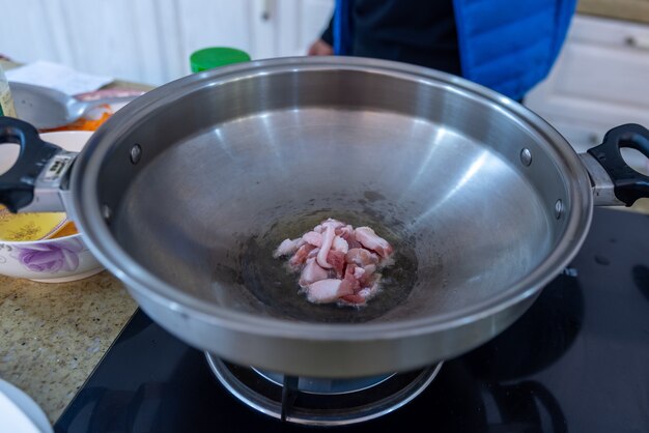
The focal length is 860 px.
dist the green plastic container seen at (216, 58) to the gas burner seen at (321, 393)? About 481 millimetres
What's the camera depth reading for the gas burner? About 743 millimetres
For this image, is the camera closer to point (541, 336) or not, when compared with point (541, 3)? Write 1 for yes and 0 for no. 1
